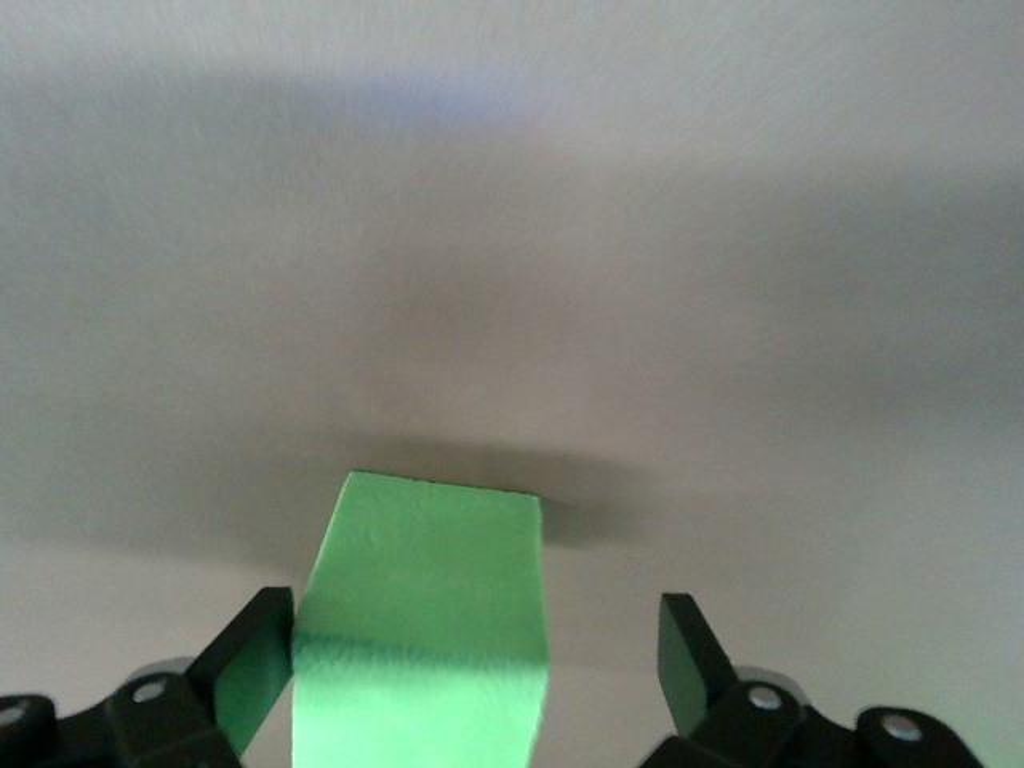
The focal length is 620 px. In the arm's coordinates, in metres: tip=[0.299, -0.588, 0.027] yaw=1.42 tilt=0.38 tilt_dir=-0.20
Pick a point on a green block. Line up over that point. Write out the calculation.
Green block: pixel (426, 624)
Going straight down, the gripper lands at: (478, 625)
Offset right in the image ≈ -0.009 m
Offset up in the image ≈ 0.020 m
Image right, in the arm's axes = (cos(yaw), sin(yaw)) = (cos(1.42), sin(1.42)) = (0.150, 0.989)
Image up, in the arm's axes = (-sin(yaw), cos(yaw)) = (-0.989, 0.150)
Move = offset right × image right + offset up × image up = -0.009 × (0.150, 0.989) + 0.020 × (-0.989, 0.150) = (-0.021, -0.006) m
Target = tip + move = (0.299, -0.588) + (-0.021, -0.006) = (0.278, -0.594) m
Length of the move = √((-0.021)² + (-0.006)²) = 0.022 m
Lined up before the move (within 0.02 m)? 0.022 ≥ 0.02, so no
